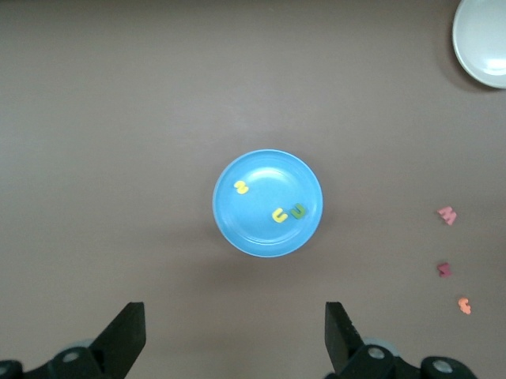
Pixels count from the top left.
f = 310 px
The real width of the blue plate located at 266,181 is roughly 19.8 cm.
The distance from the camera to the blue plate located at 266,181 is 56.9 cm.
